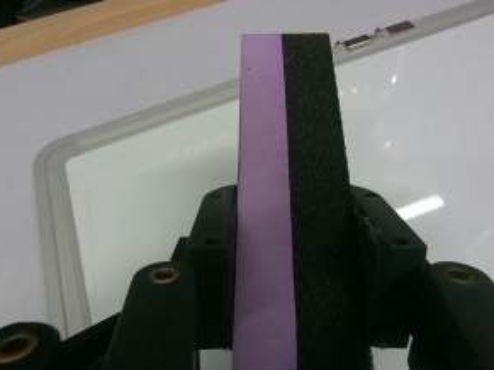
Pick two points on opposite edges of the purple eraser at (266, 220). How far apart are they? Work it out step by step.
Physical size ≈ 1.2 cm
Edge pixels: (238, 220), (291, 220)
Apparent size = 291 - 238 = 53 px
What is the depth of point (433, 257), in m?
0.167
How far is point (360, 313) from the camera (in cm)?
7.6
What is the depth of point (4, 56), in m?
0.317
